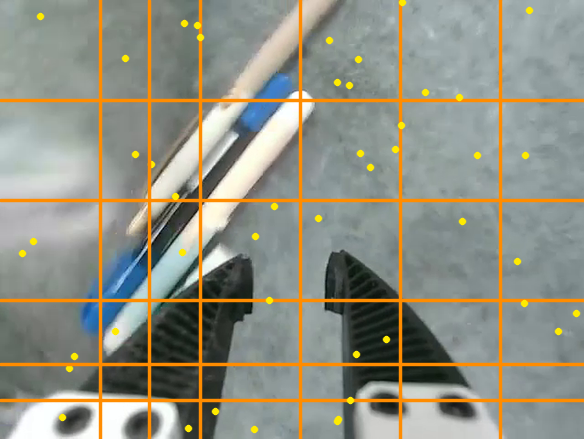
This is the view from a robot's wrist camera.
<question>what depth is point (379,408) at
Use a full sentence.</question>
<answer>The photo places point (379,408) at a depth of 8 centimeters.</answer>
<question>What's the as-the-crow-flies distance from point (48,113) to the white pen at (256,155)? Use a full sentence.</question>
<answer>The distance of point (48,113) from the white pen at (256,155) is about 9 centimeters.</answer>
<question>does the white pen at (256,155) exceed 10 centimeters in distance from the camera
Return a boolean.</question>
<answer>True</answer>
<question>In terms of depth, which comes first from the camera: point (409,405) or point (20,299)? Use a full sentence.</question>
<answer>Of point (409,405) and point (20,299), the camera is closer to point (409,405).</answer>
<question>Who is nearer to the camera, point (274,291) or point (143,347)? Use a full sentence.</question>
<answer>When point (274,291) and point (143,347) are compared by distance to the camera, the closer is point (143,347).</answer>
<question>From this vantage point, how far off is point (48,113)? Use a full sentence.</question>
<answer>The distance from the camera to point (48,113) comes out to 18 centimeters.</answer>
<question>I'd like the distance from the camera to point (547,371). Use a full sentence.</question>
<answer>The distance from the camera to point (547,371) is 19 centimeters.</answer>
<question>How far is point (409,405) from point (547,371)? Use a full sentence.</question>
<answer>From point (409,405) to point (547,371) it is 16 centimeters.</answer>
